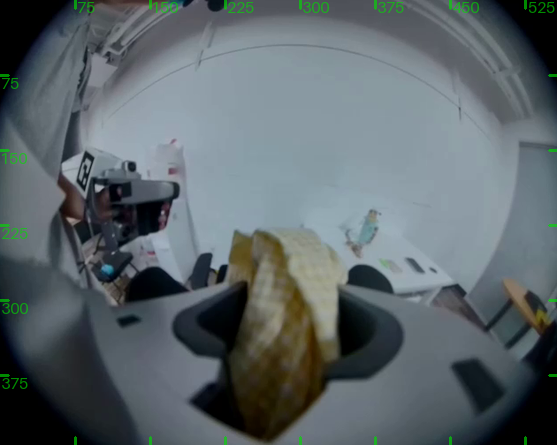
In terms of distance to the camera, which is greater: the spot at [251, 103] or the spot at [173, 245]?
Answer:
The spot at [173, 245].
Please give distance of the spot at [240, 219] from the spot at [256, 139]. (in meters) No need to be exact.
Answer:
Roughly 0.65 metres.
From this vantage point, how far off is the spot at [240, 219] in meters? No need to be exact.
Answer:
Roughly 1.11 metres.
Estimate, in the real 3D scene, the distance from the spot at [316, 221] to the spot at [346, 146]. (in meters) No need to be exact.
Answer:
Roughly 0.59 metres.
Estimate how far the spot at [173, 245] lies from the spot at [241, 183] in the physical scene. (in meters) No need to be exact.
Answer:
Roughly 0.84 metres.
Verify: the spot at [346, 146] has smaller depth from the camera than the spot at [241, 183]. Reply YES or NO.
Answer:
YES.
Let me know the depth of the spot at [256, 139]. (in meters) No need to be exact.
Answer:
Roughly 0.87 metres.
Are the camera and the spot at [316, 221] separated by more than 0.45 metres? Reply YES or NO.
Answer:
YES.
